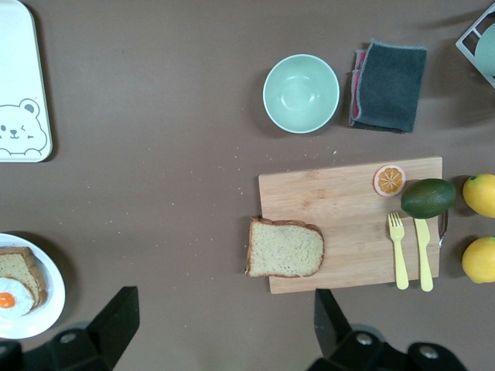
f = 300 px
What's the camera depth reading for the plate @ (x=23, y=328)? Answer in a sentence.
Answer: It's 23.8 in away.
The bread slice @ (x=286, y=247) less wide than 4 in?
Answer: No.
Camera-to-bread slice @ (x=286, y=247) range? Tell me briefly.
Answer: Estimated at 21.8 in.
